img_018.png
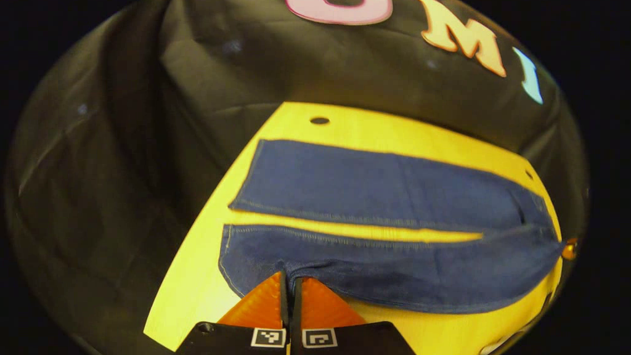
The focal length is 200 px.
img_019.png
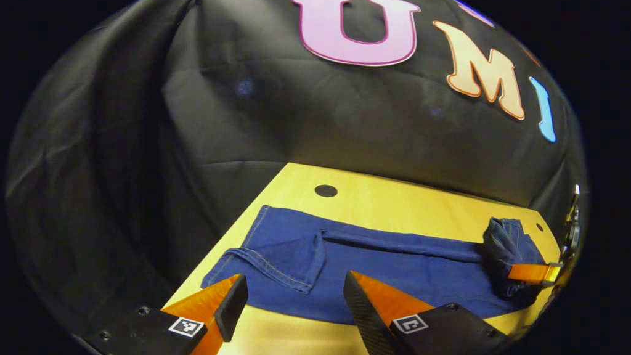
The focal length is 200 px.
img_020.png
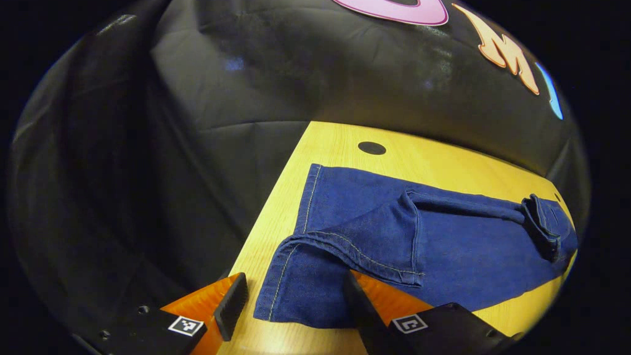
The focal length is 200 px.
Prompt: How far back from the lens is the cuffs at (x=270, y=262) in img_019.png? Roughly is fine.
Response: 25 cm

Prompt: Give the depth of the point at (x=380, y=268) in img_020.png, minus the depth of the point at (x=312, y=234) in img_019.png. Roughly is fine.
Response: -16 cm

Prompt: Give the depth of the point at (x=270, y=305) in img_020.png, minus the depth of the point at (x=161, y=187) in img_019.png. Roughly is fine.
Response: -40 cm

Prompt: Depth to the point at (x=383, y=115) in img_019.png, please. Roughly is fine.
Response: 45 cm

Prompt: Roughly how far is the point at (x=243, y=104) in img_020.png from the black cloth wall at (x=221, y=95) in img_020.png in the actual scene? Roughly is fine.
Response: 6 cm

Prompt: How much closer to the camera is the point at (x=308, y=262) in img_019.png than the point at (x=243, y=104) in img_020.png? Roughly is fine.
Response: 18 cm

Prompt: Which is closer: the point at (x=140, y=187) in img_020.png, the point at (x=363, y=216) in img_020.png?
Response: the point at (x=363, y=216) in img_020.png

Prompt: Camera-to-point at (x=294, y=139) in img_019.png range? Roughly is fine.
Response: 53 cm

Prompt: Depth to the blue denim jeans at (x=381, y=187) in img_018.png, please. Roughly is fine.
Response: 25 cm

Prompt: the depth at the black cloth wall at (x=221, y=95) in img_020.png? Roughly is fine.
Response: 41 cm

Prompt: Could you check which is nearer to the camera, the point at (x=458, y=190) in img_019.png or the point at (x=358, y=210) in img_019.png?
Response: the point at (x=358, y=210) in img_019.png

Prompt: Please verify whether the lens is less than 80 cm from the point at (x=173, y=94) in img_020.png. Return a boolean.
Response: true

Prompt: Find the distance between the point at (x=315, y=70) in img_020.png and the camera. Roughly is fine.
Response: 38 cm

